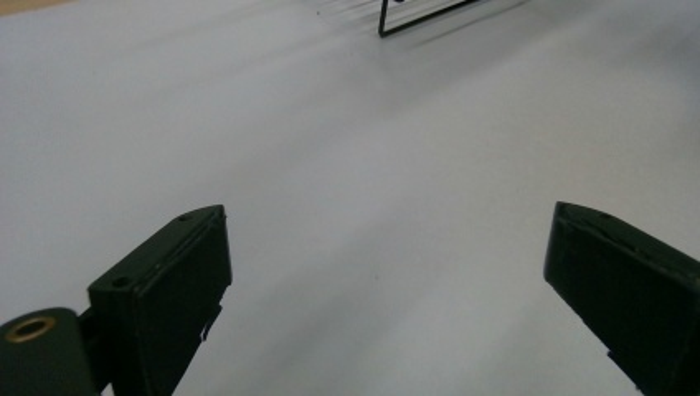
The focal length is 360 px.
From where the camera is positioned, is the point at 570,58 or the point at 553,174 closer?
the point at 553,174

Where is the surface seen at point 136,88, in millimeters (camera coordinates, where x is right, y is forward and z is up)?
(-140, 235, 72)

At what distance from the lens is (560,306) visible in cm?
17.1

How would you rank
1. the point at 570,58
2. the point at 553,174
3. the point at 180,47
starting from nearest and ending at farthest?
the point at 553,174
the point at 180,47
the point at 570,58

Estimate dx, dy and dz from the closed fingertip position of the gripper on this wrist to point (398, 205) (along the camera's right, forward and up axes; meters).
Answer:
(0.017, 0.085, 0.002)

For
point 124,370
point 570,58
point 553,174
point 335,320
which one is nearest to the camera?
point 124,370

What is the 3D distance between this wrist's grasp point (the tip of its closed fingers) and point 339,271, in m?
0.07

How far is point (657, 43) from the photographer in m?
0.33

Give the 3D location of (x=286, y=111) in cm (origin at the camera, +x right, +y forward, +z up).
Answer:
(-4.1, 23.4, 5.6)

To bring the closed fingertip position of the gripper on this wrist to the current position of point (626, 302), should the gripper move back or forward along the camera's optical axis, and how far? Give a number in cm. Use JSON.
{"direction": "back", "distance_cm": 4.2}

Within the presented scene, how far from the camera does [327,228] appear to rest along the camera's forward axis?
0.607ft

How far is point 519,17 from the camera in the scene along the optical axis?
0.34 metres

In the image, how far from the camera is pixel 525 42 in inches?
12.27

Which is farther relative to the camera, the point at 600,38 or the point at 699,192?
the point at 600,38

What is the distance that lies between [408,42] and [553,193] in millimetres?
168

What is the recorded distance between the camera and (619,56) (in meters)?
0.31

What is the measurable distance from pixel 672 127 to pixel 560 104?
0.265 feet

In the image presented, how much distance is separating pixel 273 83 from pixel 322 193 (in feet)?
0.33

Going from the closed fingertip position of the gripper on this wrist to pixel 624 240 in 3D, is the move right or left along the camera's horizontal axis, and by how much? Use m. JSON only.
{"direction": "right", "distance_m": 0.046}

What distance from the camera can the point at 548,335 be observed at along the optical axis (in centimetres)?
16.2

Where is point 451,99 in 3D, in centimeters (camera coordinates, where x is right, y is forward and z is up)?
(7.4, 25.5, 7.0)

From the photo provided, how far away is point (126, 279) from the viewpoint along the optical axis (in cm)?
6.1

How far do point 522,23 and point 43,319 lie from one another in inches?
15.31

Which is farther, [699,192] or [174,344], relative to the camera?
[699,192]

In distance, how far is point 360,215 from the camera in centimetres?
19.1

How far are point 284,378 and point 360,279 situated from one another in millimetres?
54

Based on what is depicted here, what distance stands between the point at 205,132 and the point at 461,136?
0.16 metres
